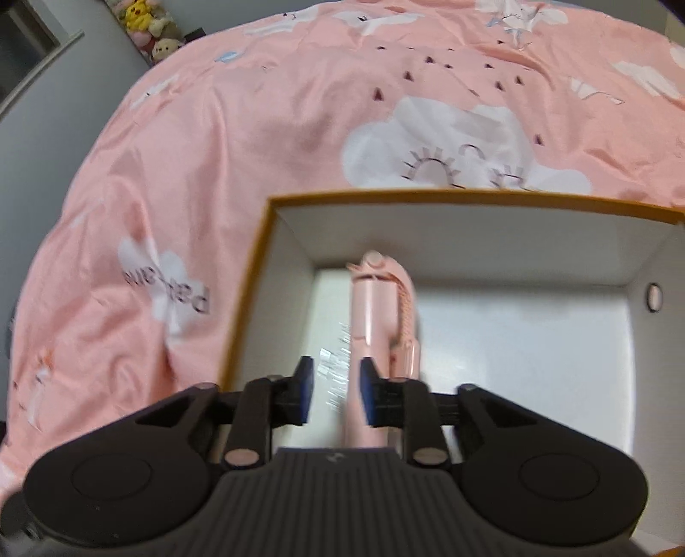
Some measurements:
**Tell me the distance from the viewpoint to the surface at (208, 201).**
29.4 cm.

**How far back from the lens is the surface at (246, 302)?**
18.8 cm.

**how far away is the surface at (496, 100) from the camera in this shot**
24.7 cm.

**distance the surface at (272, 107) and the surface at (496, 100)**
22.4 cm.

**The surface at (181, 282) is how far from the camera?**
27.9 cm.

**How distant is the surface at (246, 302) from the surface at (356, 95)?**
22.3 cm.

